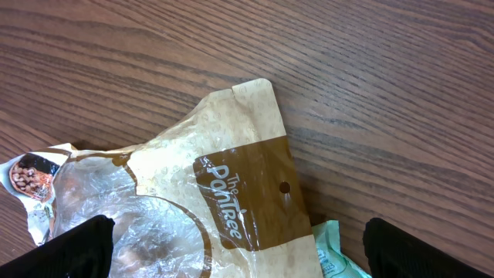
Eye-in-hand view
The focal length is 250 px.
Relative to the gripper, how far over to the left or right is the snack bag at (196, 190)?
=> 1.2 inches to the left
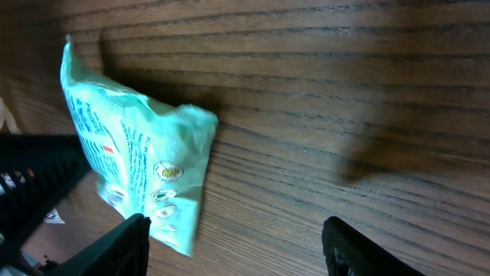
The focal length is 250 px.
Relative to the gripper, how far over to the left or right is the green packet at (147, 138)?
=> 1.6 inches to the left
